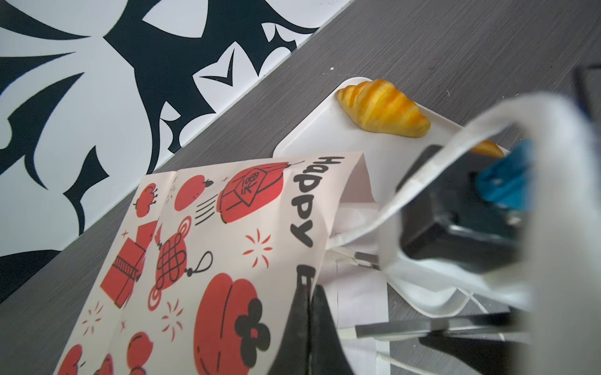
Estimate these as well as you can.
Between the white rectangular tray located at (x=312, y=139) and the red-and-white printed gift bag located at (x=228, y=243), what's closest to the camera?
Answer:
red-and-white printed gift bag
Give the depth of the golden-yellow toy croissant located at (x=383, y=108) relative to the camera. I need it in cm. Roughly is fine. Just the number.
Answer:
30
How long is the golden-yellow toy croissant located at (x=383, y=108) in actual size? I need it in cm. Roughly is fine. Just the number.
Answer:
12
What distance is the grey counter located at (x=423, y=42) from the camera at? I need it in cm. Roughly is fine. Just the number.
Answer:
39
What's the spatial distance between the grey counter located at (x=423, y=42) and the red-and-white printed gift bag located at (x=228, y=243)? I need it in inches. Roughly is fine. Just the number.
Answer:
18
